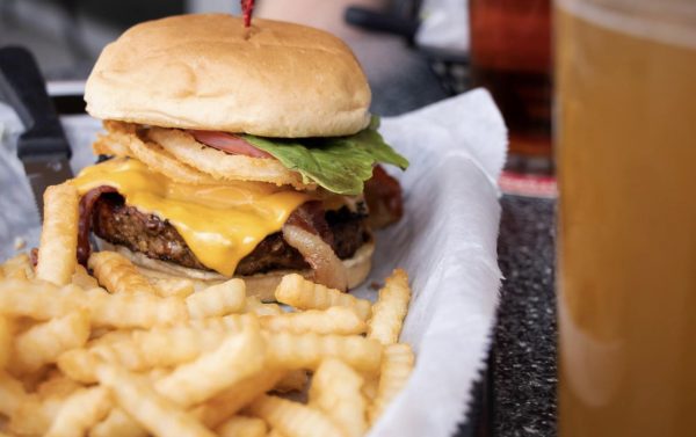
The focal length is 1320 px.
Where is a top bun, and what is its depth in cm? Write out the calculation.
Position in the image: (231, 79)
Edge pixels: (92, 72), (368, 86)
Size in the image = sqrt((368 - 92)^2 + (86 - 72)^2) = 276 px
Physical size ≈ 11.0 cm
Distance = focal length * physical size / size in the image = 1320 * 11.0 / 276 = 52.6 cm
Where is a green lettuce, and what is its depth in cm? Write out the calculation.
Position in the image: (333, 158)
Edge pixels: (244, 137), (407, 161)
Size in the image = sqrt((407 - 244)^2 + (161 - 137)^2) = 165 px
Physical size ≈ 6.6 cm
Distance = focal length * physical size / size in the image = 1320 * 6.6 / 165 = 52.8 cm
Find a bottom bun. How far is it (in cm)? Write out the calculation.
Position in the image: (252, 282)
Edge pixels: (101, 247), (368, 272)
Size in the image = sqrt((368 - 101)^2 + (272 - 247)^2) = 268 px
Physical size ≈ 11.0 cm
Distance = focal length * physical size / size in the image = 1320 * 11.0 / 268 = 54.2 cm
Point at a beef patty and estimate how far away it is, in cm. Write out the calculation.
Position in the image: (180, 253)
Edge pixels: (92, 227), (365, 241)
Size in the image = sqrt((365 - 92)^2 + (241 - 227)^2) = 273 px
Physical size ≈ 11.2 cm
Distance = focal length * physical size / size in the image = 1320 * 11.2 / 273 = 54.2 cm
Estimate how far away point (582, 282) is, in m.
0.384
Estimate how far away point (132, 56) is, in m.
0.532
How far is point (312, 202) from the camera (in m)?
0.539
